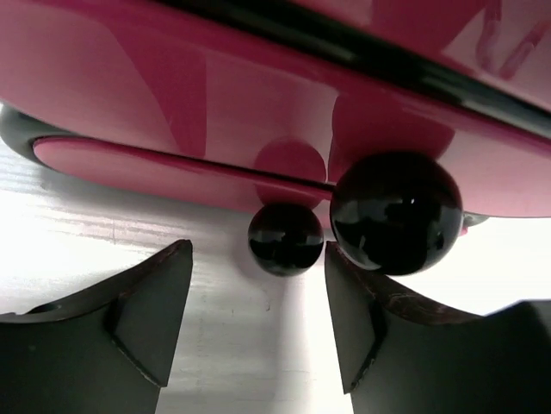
Which is farther out, the point at x=154, y=250 or the point at x=250, y=23? Reply in plain English. Of the pair the point at x=154, y=250 and the point at x=250, y=23, the one farther out is the point at x=154, y=250.
I want to know how far the point at x=522, y=89 is from the camera. Reply in plain English. From the lens, the point at x=522, y=89 is about 59 mm away.
camera to the pink drawers seen at x=215, y=95 distance pls
Reply in plain English. The camera is separated from the pink drawers seen at x=215, y=95 by 65 mm.
What depth does the camera see the point at x=323, y=284 at? Reply in plain English. From the viewpoint of this photo, the point at x=323, y=284 is 180 mm away.
please estimate depth for the point at x=294, y=360
Reply in plain English. The scene depth at the point at x=294, y=360 is 167 mm.
